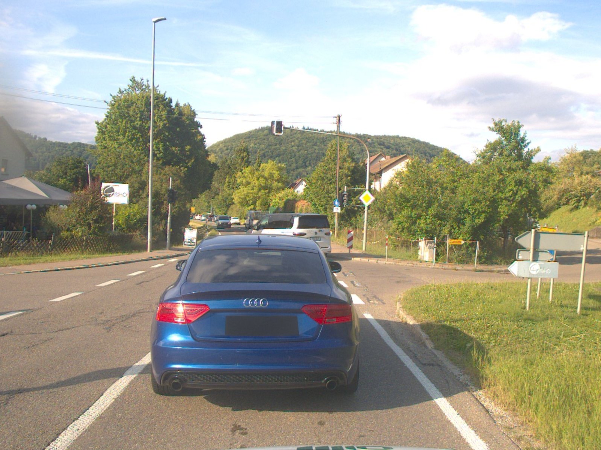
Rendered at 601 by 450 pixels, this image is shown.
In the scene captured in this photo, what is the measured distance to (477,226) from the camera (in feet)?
89.4

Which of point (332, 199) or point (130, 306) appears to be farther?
point (332, 199)

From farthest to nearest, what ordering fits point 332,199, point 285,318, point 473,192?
point 332,199 > point 473,192 > point 285,318

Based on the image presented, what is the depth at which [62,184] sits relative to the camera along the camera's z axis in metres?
43.2

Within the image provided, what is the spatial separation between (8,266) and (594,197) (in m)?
55.9

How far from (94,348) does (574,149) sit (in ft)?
267

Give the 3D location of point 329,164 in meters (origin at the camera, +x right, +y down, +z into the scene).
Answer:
(2.64, -5.19, 54.52)

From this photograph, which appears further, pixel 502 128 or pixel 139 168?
pixel 139 168

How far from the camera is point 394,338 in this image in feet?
27.2

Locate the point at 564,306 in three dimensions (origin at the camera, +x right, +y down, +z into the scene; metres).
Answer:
(5.34, 1.58, 12.19)

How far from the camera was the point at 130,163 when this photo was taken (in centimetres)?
5644

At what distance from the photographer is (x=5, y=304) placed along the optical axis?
12079 millimetres

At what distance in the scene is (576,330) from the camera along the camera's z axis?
9.63m

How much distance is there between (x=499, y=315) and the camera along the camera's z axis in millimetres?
9967

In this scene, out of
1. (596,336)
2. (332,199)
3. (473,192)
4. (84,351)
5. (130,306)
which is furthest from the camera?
(332,199)

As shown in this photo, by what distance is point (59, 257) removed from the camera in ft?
78.1

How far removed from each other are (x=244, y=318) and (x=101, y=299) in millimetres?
8719

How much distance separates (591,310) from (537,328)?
3.66 metres

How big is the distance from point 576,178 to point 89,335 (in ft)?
227

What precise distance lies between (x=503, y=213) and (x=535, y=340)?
65.6 feet

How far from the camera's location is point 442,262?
26922 millimetres

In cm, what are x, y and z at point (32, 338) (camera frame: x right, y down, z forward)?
(-368, 148, 842)

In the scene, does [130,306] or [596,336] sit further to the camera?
[130,306]
